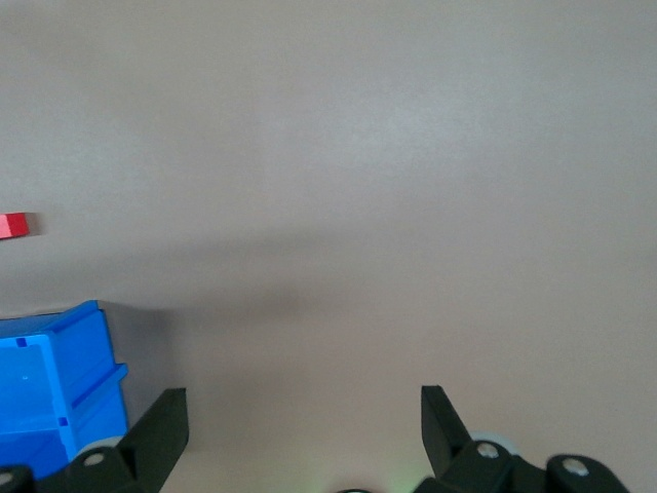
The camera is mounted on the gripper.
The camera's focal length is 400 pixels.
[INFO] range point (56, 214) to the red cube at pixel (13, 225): 6 cm
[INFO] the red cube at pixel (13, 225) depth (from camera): 60 cm
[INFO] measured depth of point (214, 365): 67 cm
